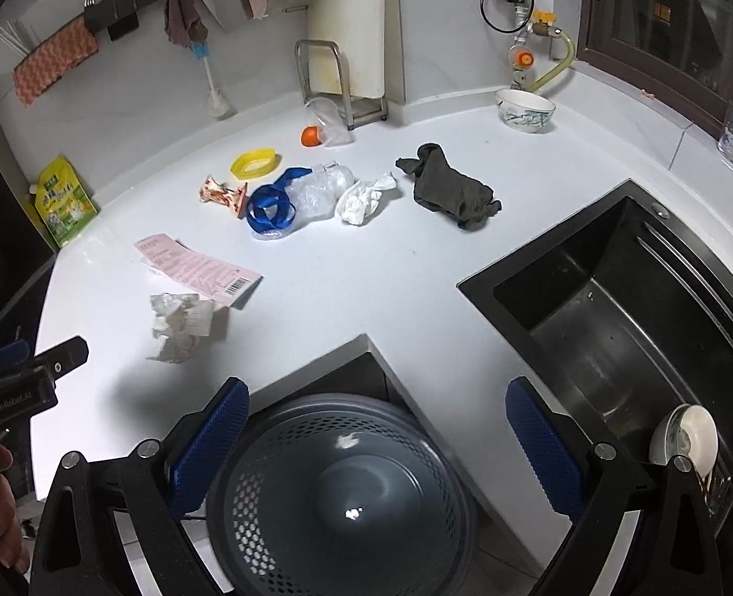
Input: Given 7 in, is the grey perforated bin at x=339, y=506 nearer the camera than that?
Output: Nope
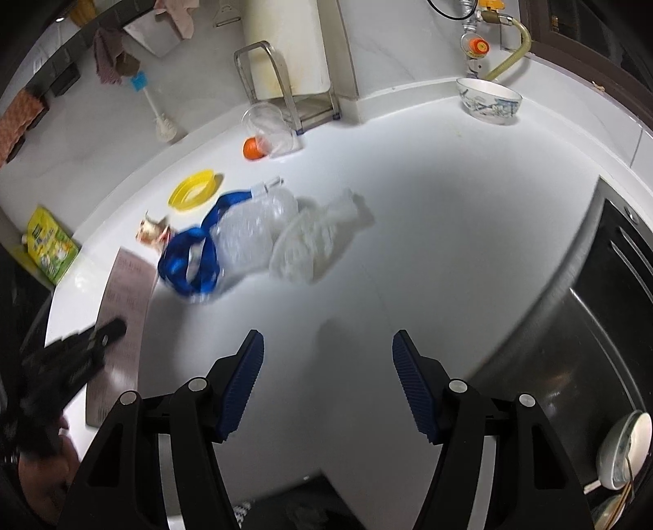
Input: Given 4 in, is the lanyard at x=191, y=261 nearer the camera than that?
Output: Nope
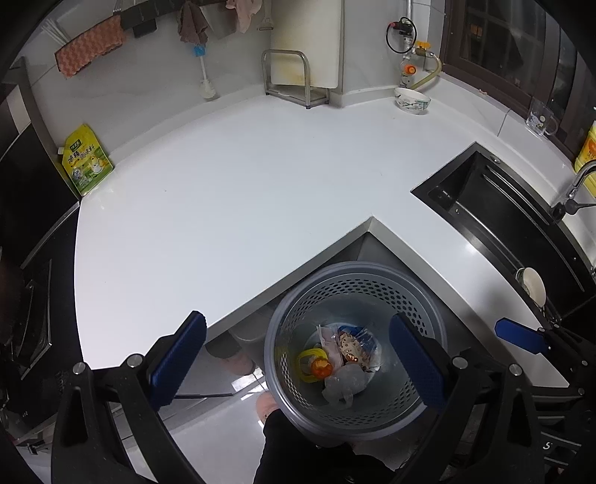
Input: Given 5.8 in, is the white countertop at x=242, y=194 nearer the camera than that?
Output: Nope
